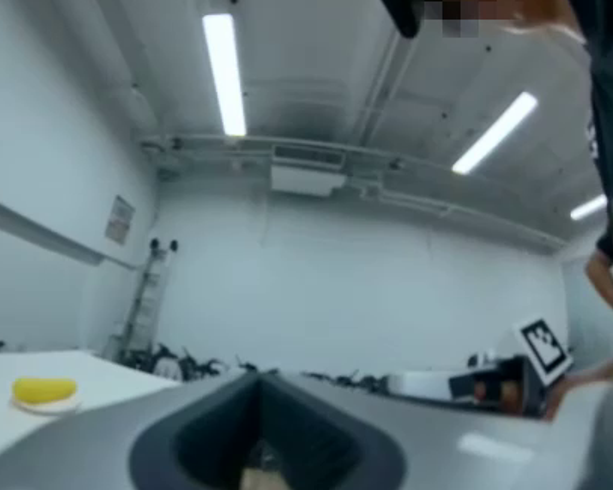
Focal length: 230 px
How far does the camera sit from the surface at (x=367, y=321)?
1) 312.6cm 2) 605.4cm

1) 312.6cm

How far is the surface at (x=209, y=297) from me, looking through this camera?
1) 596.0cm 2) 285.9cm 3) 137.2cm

2) 285.9cm

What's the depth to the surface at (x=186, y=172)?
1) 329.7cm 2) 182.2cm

1) 329.7cm

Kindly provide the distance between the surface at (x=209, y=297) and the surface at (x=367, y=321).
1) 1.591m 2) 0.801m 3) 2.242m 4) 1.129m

3) 2.242m

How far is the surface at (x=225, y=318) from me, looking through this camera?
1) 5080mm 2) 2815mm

2) 2815mm

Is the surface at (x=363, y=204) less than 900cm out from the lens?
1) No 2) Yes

2) Yes

